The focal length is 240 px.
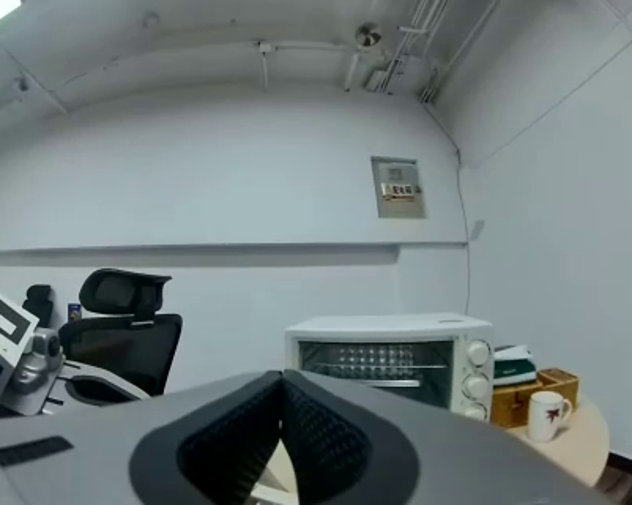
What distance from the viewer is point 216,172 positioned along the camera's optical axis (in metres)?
1.731

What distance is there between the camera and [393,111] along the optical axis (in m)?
2.133

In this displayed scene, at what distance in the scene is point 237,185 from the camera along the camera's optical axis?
68.48 inches

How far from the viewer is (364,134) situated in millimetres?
2017

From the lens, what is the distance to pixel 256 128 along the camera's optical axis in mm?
1856

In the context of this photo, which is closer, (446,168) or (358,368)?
(358,368)

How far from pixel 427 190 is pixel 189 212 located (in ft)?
6.566

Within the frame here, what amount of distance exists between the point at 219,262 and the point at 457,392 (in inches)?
66.35

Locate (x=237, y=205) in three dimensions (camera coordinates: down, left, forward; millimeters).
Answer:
(-356, 591, 1713)

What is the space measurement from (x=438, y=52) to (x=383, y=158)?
3.897ft

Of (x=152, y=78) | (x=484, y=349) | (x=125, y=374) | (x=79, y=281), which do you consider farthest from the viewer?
(x=152, y=78)

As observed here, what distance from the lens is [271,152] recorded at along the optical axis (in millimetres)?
1838

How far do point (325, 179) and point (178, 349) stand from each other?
1777 millimetres

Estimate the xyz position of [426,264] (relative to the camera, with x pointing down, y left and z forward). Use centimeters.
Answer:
(9.7, -92.0, 193.4)

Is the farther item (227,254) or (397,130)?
(397,130)

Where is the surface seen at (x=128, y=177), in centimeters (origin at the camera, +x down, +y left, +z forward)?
(-65.2, 157.3, 159.5)

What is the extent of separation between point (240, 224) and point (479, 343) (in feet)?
5.259

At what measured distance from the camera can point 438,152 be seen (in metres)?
2.124

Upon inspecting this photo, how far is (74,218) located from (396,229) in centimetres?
277.6

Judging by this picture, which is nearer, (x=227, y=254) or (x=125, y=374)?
(x=125, y=374)

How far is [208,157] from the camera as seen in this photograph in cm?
174.3

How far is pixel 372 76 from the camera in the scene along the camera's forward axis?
197.6 cm

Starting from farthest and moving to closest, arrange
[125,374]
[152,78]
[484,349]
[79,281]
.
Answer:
[152,78]
[79,281]
[125,374]
[484,349]
